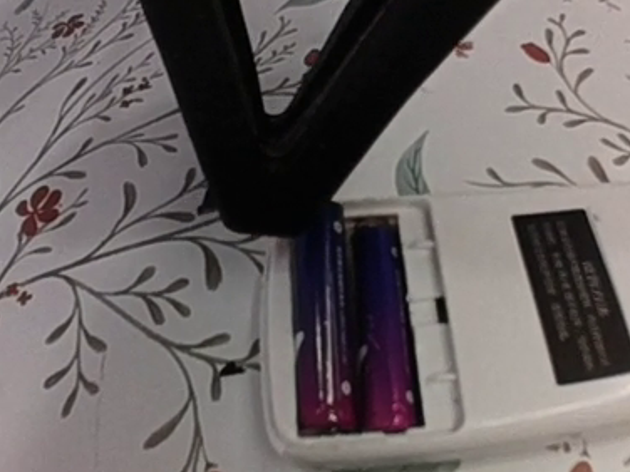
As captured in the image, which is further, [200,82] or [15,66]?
[15,66]

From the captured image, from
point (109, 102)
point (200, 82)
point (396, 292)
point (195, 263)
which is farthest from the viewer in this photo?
point (109, 102)

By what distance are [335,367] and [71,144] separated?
0.355 ft

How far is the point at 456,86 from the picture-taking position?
158mm

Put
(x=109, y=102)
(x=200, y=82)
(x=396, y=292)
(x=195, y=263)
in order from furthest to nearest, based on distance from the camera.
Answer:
(x=109, y=102) > (x=195, y=263) > (x=396, y=292) > (x=200, y=82)

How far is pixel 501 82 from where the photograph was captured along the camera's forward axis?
6.23 inches

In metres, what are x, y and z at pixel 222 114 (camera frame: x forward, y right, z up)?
(0.090, -0.015, 0.019)

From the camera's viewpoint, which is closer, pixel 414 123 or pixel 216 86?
pixel 216 86

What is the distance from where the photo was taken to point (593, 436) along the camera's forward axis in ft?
0.332

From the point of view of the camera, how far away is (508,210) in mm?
113

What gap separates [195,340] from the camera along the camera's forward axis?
0.121m

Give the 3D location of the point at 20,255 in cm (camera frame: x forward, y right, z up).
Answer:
(13.8, -7.8, -0.5)

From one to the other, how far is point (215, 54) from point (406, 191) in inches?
2.76

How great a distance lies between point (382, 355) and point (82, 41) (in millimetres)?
159

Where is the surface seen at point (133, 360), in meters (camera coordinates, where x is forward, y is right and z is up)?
(0.120, -0.040, -0.027)

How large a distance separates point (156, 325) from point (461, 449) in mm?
71

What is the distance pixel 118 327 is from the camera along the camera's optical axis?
0.124 meters

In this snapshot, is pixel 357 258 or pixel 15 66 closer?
pixel 357 258

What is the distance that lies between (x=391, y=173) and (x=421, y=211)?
0.029 metres

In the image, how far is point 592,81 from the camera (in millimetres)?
157

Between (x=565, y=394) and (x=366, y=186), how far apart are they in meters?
0.071

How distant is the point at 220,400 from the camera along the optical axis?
0.113m

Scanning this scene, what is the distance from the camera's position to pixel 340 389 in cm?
9.7
